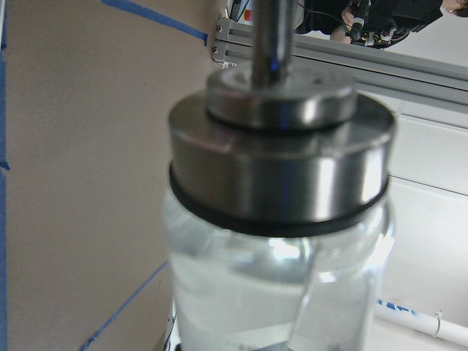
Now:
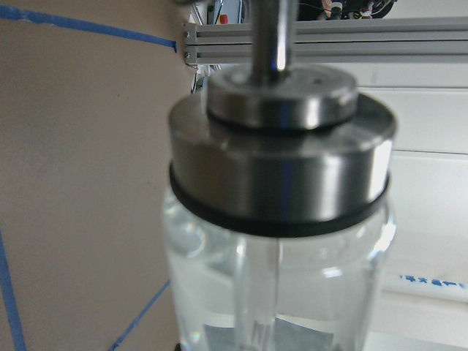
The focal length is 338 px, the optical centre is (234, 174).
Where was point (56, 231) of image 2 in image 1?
[59, 221]
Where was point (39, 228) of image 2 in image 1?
[43, 217]
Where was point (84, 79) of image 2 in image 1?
[117, 63]
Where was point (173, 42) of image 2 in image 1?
[205, 35]
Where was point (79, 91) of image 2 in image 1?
[109, 76]
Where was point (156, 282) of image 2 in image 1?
[140, 277]
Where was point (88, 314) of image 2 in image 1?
[72, 307]
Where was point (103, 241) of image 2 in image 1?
[100, 234]
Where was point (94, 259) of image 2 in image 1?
[89, 252]
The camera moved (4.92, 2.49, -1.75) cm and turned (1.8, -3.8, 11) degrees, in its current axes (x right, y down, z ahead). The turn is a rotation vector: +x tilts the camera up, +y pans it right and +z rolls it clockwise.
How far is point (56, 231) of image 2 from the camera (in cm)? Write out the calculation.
Same point in image 1: (59, 221)
Lens distortion: small
With the camera's turn undone = (59, 221) rotated by (-1.8, 3.8, -11) degrees = (98, 260)
Disparity in x = 98 - 56 = 42 px
Pixels from centre = 98 - 234 = -136 px
Depth = (focal length * move right - pixels from centre * move ahead) / disparity = (338 * 4.92 - (-136) * (-1.75)) / 42 = (1662.96 - 238) / 42 = 1424.96 / 42 = 33.9 cm
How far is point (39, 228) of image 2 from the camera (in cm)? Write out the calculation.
Same point in image 1: (43, 217)
Lens distortion: small
With the camera's turn undone = (43, 217) rotated by (-1.8, 3.8, -11) degrees = (83, 259)
Disparity in x = 83 - 39 = 44 px
Pixels from centre = 83 - 234 = -151 px
Depth = (focal length * move right - pixels from centre * move ahead) / disparity = (338 * 4.92 - (-151) * (-1.75)) / 44 = (1662.96 - 264.25) / 44 = 1398.71 / 44 = 31.8 cm
